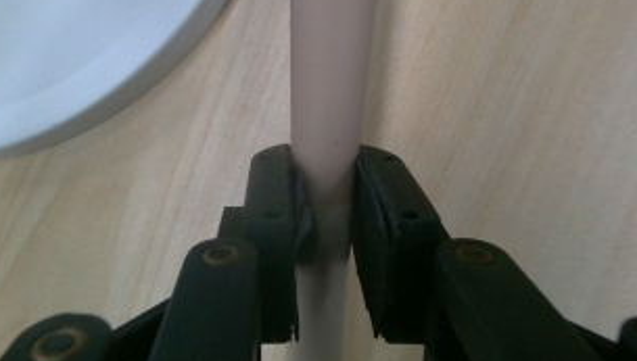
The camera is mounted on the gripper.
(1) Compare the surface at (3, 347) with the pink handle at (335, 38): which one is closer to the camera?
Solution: pink handle at (335, 38)
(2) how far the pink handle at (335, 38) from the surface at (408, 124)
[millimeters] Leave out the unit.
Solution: 56
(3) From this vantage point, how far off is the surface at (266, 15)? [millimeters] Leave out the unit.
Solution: 136
